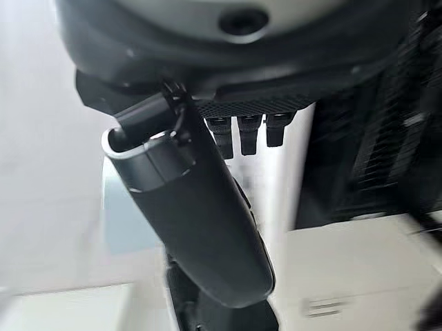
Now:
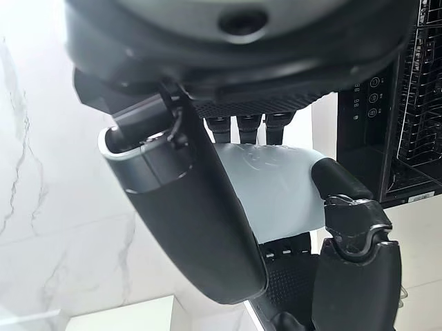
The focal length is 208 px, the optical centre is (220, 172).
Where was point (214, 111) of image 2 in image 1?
on the gripper
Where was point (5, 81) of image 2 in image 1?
out of view
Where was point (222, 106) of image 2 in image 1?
on the gripper
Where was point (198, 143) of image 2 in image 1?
on the gripper
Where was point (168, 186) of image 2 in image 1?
on the gripper
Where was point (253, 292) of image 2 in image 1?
on the gripper
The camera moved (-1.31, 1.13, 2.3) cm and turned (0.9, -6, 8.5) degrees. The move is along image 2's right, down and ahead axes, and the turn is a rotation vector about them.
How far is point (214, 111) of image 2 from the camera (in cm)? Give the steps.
Match in image 1: it moves with the camera, so can't triangulate
Estimated depth ≈ 9.3 cm
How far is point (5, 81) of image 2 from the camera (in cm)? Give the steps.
Match in image 1: out of view, so can't triangulate
Estimated depth ≈ 69.3 cm
